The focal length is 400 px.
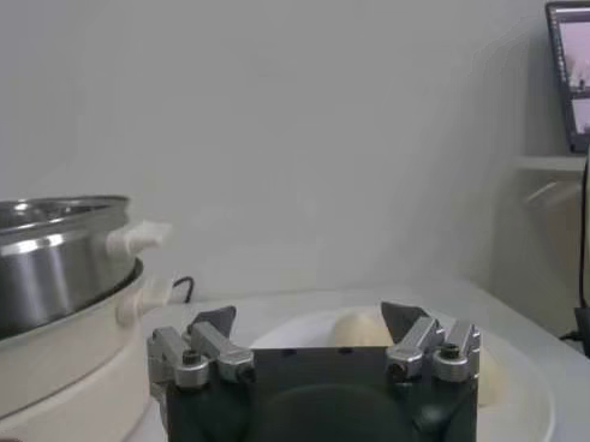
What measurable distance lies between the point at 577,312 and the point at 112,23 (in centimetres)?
81.9

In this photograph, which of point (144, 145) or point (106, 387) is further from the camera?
point (144, 145)

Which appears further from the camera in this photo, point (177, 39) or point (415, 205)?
point (415, 205)

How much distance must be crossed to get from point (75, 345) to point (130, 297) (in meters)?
0.062

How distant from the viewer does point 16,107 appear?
648mm

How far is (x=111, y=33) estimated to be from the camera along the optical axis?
640 mm

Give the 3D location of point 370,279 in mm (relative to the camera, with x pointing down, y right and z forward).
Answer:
(112, 145, 754)

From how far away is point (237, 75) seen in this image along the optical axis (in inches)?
26.50

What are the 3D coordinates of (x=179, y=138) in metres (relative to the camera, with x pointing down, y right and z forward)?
(-0.140, -0.197, 0.682)

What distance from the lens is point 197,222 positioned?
70.9cm

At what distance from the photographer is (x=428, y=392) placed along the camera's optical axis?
138 millimetres

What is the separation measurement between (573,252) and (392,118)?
0.478m

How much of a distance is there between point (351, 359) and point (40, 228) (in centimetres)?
25.2

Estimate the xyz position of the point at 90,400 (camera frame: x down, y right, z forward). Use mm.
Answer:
(152, -173, 331)

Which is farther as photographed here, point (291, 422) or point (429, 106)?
point (429, 106)

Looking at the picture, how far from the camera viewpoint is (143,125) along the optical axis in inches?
26.47

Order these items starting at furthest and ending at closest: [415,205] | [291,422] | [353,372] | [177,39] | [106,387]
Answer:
[415,205]
[177,39]
[106,387]
[353,372]
[291,422]

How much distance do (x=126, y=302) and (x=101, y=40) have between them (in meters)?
0.489

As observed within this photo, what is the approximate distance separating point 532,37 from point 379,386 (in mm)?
811

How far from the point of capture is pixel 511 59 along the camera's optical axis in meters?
0.722

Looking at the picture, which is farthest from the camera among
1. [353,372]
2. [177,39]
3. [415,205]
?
[415,205]

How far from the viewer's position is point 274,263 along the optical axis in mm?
734

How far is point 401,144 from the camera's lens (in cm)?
72.7
